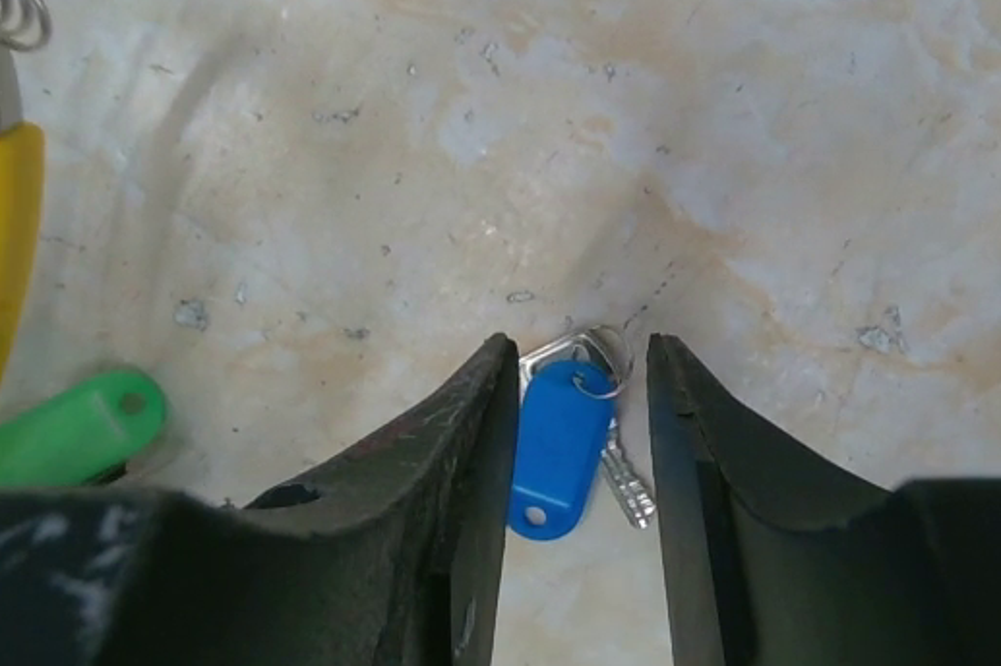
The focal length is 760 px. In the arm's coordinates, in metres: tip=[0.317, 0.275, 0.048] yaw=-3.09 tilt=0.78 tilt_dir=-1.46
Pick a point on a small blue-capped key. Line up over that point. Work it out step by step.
Small blue-capped key: pixel (570, 397)
Where the gripper would land: (598, 313)
Gap right in the picture ≈ -0.006 m
Gap up in the picture ≈ -0.020 m
Picture right, in the arm's axes = (cos(yaw), sin(yaw)) = (cos(-3.09), sin(-3.09)) = (-0.999, -0.052)
Picture up, in the arm's axes = (-sin(yaw), cos(yaw)) = (0.052, -0.999)
Move = gap right × picture right + gap up × picture up = -0.006 × (-0.999, -0.052) + (-0.020) × (0.052, -0.999) = (0.005, 0.020) m
New position = tip + move = (0.317, 0.275) + (0.005, 0.020) = (0.322, 0.295) m
Distance to move = √(0.005² + 0.020²) = 0.021 m
Already lined up (within 0.02 m)? 0.021 ≥ 0.02, so no
